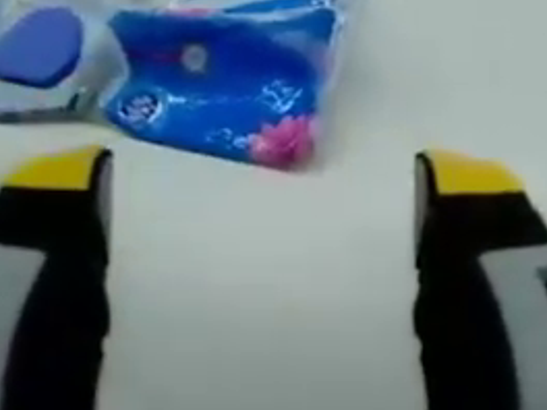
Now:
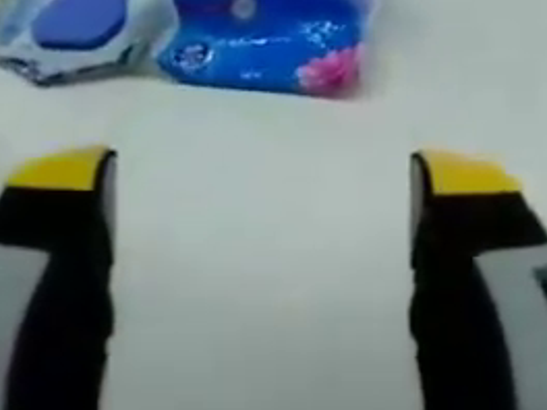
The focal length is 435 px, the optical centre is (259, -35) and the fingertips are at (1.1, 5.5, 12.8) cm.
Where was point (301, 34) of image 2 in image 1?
[255, 94]
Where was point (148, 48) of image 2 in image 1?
[95, 97]
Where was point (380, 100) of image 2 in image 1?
[337, 170]
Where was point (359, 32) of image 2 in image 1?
[315, 98]
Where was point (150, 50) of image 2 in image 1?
[97, 99]
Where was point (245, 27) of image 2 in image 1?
[196, 81]
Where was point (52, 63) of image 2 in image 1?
[7, 99]
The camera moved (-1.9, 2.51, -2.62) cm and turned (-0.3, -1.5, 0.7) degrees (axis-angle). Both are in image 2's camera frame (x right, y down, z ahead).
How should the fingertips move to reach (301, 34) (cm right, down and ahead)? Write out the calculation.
Same point in image 1: (255, 94)
Lens distortion: small
Without the rotation = (255, 94) rotated by (0.3, 1.5, -0.7) degrees = (268, 92)
Disparity in y = 92 - 34 = 58 px
Pixels from centre = 92 - (-35) = 127 px
Depth = (focal length * move down - pixels from centre * move ahead) / disparity = (435 * 2.51 - 127 * (-2.62)) / 58 = (1091.85 - (-332.74)) / 58 = 1424.59 / 58 = 24.6 cm
Right of the camera = (x - centre x) * depth / focal length = (301 - 259) * 24.6 / 435 = 2.4 cm
Down from the camera = (y - centre y) * depth / focal length = (34 - (-35)) * 24.6 / 435 = 3.9 cm
Offset = (right, down, depth) - fingertips = (2.4, 3.9, 24.6) - (1.1, 5.5, 12.8) = (1.3, -1.6, 11.8) cm
Between the fingers? no
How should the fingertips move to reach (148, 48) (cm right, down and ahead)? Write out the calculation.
Same point in image 1: (95, 97)
Lens distortion: too large to triangulate
Depth: about 27.8 cm
Right of the camera: about -7.4 cm
Down from the camera: about 5.5 cm
Offset = (right, down, depth) - fingertips = (-7.4, 5.5, 27.8) - (1.1, 5.5, 12.8) = (-8.5, 0.0, 15.0) cm
Between the fingers? no
